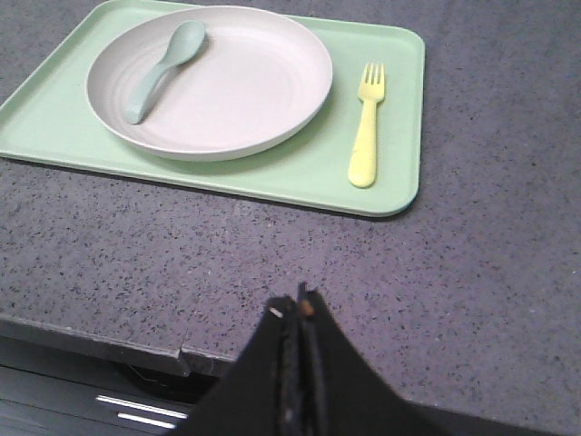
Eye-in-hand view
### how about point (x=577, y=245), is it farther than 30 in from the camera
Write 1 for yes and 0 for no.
0

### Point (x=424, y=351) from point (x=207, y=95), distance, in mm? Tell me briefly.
Point (x=424, y=351) and point (x=207, y=95) sit about 298 mm from each other.

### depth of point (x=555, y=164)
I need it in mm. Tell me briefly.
Point (x=555, y=164) lies at roughly 383 mm from the camera.

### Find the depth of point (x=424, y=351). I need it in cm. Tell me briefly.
Point (x=424, y=351) is at a depth of 28.2 cm.

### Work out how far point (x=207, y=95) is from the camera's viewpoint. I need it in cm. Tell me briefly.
The camera sees point (x=207, y=95) at a depth of 43.4 cm.

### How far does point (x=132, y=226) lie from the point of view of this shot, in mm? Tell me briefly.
The camera sees point (x=132, y=226) at a depth of 343 mm.

